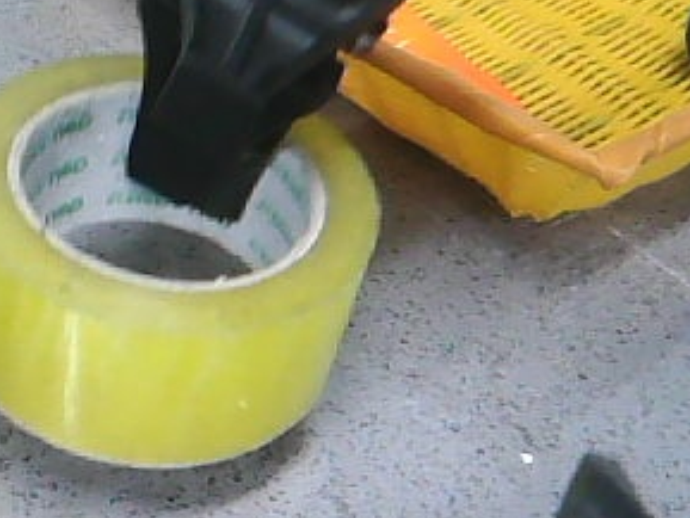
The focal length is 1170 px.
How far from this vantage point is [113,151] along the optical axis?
334 millimetres

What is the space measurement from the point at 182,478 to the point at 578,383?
13.4 cm

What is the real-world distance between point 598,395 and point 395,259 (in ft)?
0.277

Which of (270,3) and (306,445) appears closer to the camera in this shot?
(270,3)

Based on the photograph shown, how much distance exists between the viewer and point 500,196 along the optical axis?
41.6 cm

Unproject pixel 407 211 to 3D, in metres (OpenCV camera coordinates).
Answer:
(0.023, -0.017, 0.435)

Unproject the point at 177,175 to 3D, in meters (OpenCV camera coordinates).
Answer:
(-0.044, -0.022, 0.310)

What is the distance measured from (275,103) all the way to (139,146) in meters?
0.064

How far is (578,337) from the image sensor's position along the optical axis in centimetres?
39.7

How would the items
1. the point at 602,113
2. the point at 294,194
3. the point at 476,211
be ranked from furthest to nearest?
the point at 602,113 → the point at 476,211 → the point at 294,194

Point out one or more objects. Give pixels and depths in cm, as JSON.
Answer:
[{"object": "tape", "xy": [158, 301], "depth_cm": 26.9}]

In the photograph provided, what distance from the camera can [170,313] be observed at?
26.7cm

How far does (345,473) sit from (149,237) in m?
0.095

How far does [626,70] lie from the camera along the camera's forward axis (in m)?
0.518

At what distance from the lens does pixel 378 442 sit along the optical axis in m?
0.351

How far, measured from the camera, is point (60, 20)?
50.7cm

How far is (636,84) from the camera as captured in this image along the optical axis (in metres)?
0.509

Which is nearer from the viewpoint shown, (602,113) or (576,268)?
(576,268)
